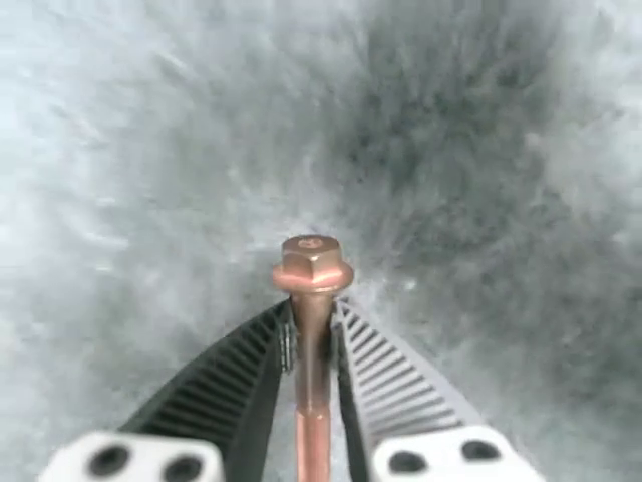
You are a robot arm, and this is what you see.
Q: What's the distance to the spot at pixel <407, 69> from the camera position?
A: 140 millimetres
Q: what is distance of the spot at pixel <202, 251> to the camera
A: 167 millimetres
Q: Estimate depth: the spot at pixel <255, 201>.
A: 159 millimetres
Q: Give the depth of the spot at pixel <149, 204> relative to the camera.
A: 169 millimetres
Q: Measure how far the loose bolt seen at <313, 276> and the spot at pixel <202, 251> are from each other.
A: 66 millimetres
